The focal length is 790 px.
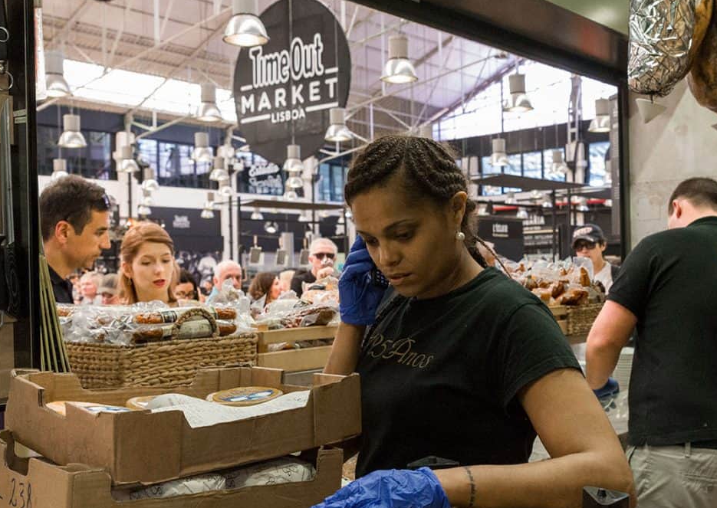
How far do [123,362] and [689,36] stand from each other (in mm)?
1835

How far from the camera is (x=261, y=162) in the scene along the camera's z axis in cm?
2141

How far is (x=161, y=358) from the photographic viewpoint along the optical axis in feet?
8.17

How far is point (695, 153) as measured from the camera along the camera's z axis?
4875mm

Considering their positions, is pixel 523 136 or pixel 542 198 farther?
pixel 523 136

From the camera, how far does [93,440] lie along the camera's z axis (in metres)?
1.23

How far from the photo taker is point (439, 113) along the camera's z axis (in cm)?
2322

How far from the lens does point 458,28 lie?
12.9 feet

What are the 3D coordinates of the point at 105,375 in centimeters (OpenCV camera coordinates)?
(-78, 38, 244)

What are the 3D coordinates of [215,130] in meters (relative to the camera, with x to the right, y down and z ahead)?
(-4.11, -3.56, 22.83)

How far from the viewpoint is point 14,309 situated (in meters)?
2.12

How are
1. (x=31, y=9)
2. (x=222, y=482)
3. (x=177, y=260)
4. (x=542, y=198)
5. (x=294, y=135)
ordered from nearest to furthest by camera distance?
(x=222, y=482)
(x=31, y=9)
(x=294, y=135)
(x=542, y=198)
(x=177, y=260)

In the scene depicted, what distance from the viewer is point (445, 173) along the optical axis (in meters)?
1.65

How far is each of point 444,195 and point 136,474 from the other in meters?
0.81

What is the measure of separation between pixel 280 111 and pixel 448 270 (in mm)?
4075

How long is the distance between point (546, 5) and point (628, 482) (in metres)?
3.08

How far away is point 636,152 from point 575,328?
5.44ft

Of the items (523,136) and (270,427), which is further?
(523,136)

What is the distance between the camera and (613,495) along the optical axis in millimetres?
1166

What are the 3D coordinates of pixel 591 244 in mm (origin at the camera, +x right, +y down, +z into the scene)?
(2152, -85, 7259)

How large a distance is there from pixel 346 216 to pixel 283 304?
8943 millimetres

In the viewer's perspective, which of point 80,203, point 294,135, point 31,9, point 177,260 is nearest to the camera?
point 31,9

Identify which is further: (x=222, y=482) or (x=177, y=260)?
(x=177, y=260)
